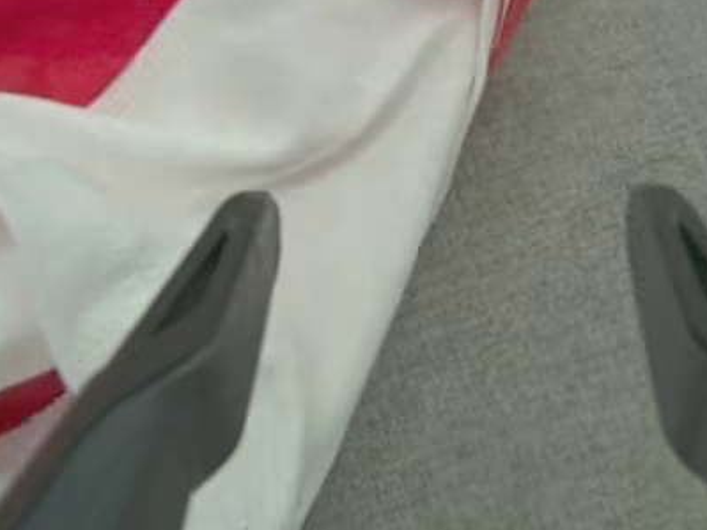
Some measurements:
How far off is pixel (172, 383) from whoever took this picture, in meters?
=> 0.084 m
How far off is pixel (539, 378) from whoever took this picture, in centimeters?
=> 17.2 cm
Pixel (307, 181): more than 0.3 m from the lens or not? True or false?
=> false
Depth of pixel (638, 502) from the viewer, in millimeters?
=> 165 mm
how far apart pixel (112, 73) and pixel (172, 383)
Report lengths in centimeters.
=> 12.6 cm
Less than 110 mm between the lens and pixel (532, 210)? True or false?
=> false
